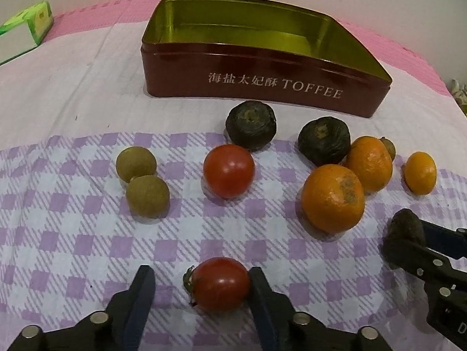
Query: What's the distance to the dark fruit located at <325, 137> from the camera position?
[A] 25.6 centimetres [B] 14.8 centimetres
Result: B
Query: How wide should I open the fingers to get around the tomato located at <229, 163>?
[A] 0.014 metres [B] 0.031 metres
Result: B
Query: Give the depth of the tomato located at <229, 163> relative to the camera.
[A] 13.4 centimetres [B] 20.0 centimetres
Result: A
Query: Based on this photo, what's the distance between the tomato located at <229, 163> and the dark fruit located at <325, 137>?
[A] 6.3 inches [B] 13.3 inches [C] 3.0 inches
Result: C
